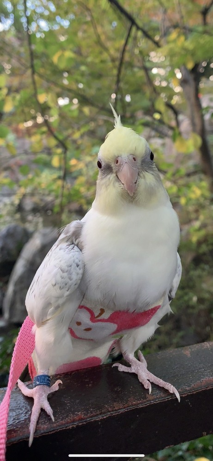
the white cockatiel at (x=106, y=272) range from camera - 21.6 cm
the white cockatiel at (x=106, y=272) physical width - 7.6 cm
